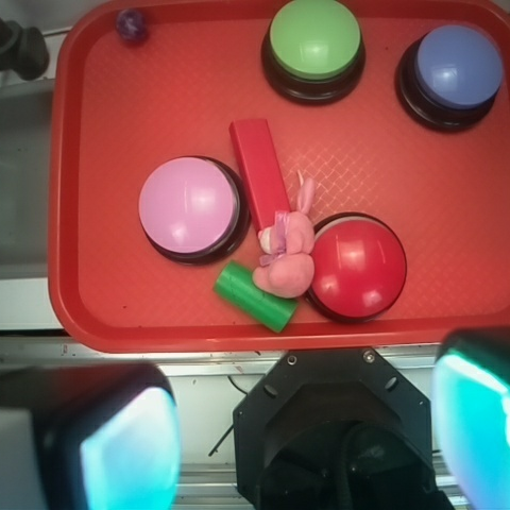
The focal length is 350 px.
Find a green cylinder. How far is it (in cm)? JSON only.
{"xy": [255, 296], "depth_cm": 25.3}
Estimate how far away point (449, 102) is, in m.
0.270
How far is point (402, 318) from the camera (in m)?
0.288
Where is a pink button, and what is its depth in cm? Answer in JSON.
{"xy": [188, 205], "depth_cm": 25.1}
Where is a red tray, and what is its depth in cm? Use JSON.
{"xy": [91, 320], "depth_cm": 27.4}
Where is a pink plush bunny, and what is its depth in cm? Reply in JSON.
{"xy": [284, 260], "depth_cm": 22.8}
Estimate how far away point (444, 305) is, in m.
0.291
